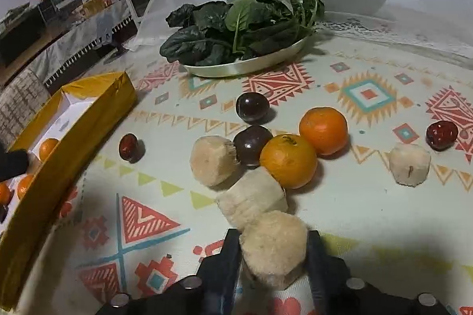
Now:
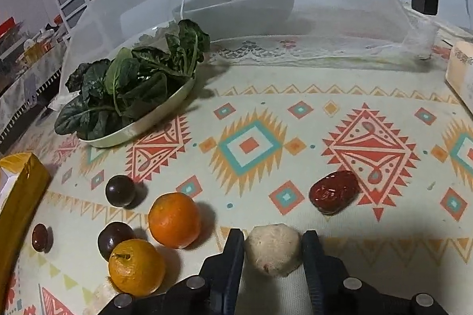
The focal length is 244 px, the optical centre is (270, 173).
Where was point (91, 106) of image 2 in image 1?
[207, 36]
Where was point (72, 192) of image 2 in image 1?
[172, 111]
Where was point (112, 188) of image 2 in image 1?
[247, 101]
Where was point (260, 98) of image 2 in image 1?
[369, 64]
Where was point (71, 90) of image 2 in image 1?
[171, 25]
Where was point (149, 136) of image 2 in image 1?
[266, 74]
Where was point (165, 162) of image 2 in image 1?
[291, 94]
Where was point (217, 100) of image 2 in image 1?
[330, 58]
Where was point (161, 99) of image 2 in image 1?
[286, 44]
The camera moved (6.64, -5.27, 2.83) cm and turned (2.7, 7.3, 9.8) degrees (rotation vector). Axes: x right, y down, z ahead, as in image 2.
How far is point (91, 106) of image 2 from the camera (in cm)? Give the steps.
Match in image 1: (207, 36)
Lens distortion: too large to triangulate
Estimated depth ≈ 19.9 cm
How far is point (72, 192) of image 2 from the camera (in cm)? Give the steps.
Match in image 1: (172, 111)
Lens distortion: too large to triangulate
Estimated depth ≈ 19.0 cm
